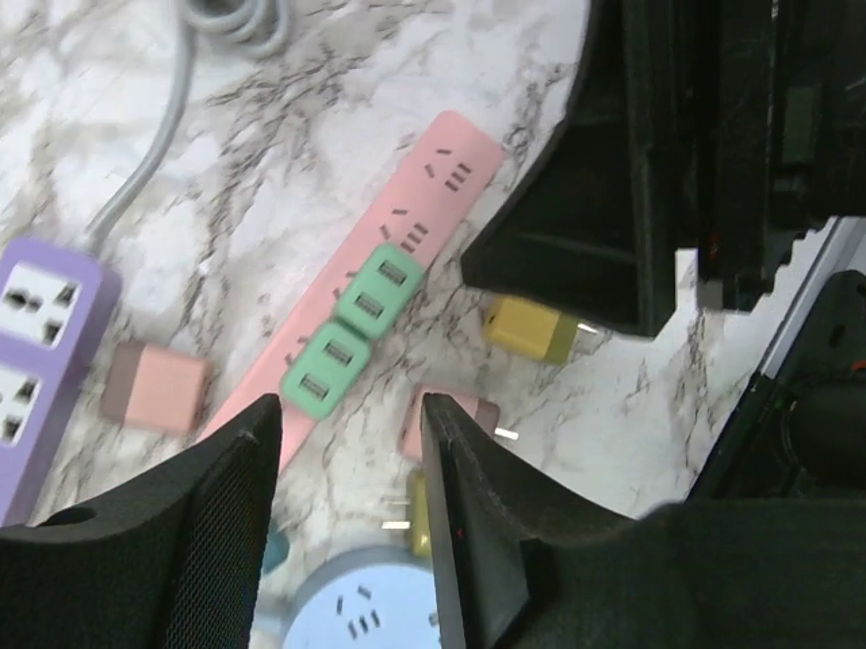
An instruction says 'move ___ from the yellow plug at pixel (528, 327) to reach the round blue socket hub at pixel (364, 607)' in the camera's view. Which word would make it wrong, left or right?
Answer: right
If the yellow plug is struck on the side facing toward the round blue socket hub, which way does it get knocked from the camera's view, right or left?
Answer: right
